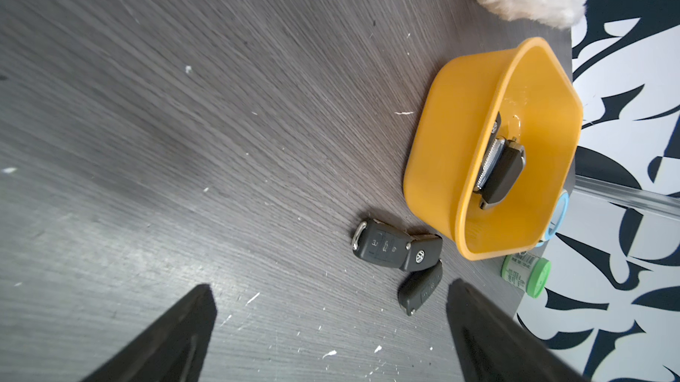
1. Sideways distance, fingertips to the black car key at (420, 285), in inches? Use a full sentence.
Lining my fingers up with the black car key at (420, 285) takes a sideways move of 3.8 inches right.
2. Robot self-check: advance 2 inches in gripper direction; still short of the black flip key at (425, 251)?
yes
3. My fingers vs the black flip key at (425, 251): how far apart, left to right, in inches? Use a full sentence.
I need to move sideways to line up with the black flip key at (425, 251), and the move is 3.8 inches right.
